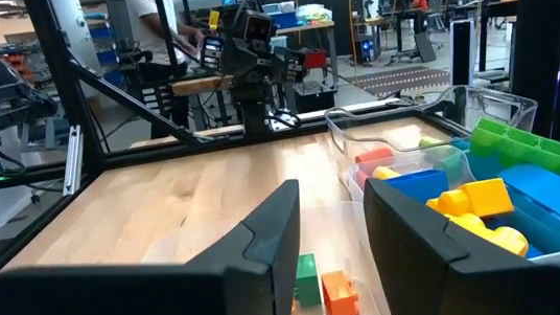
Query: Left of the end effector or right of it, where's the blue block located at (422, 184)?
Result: right
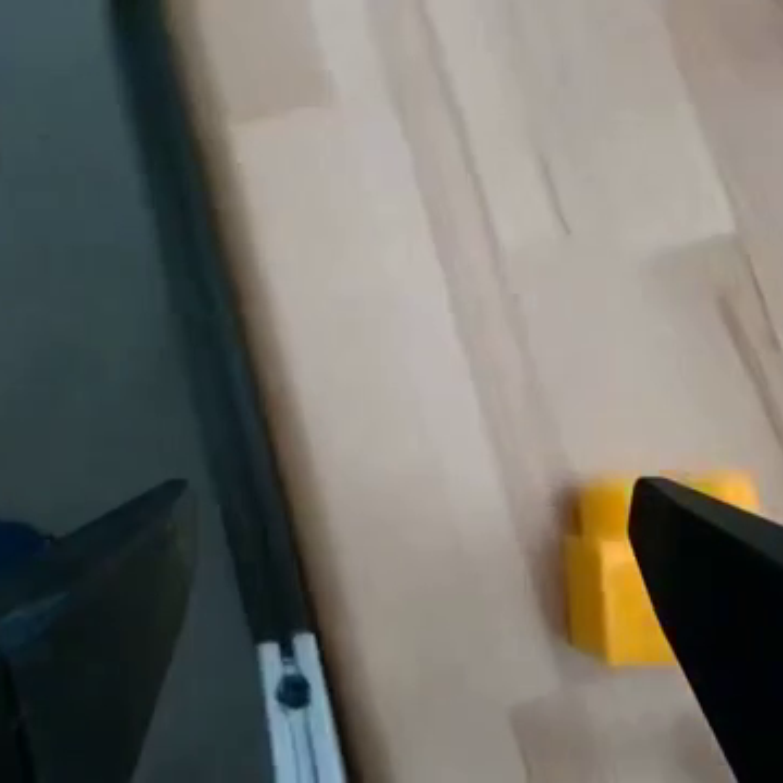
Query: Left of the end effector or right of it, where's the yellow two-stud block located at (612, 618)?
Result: right
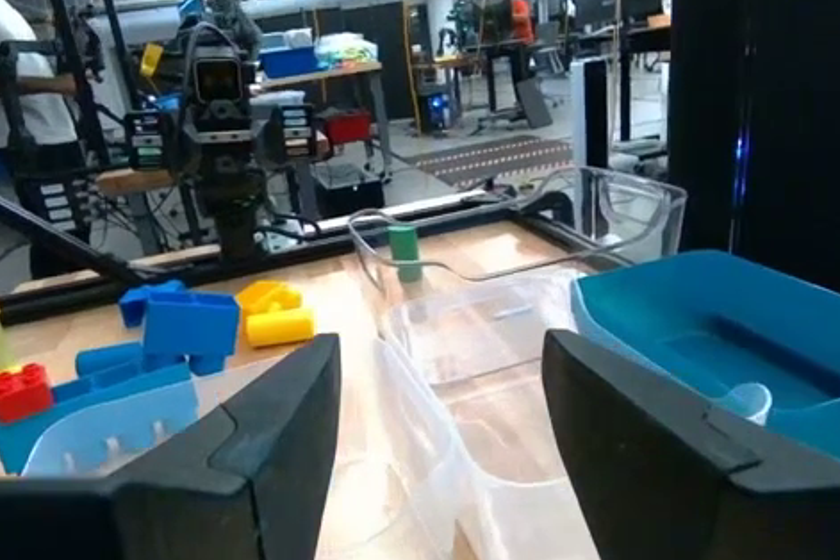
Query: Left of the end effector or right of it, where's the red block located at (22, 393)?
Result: left
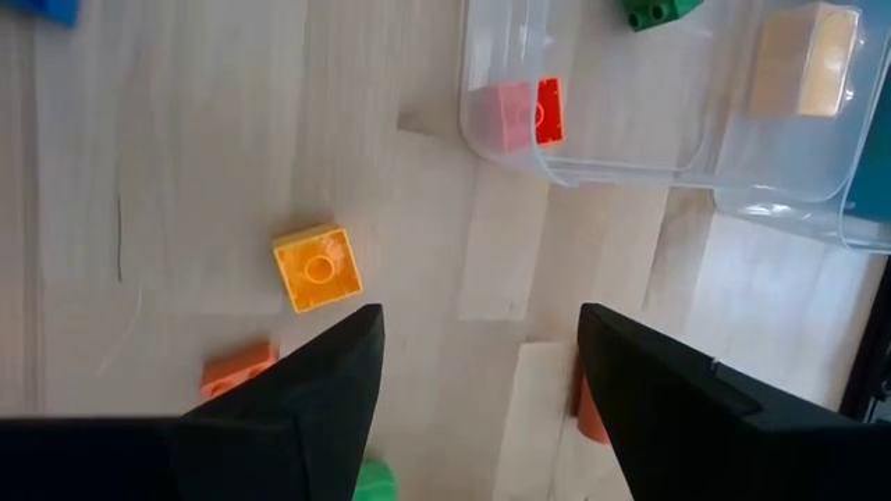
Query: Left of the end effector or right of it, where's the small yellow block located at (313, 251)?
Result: left
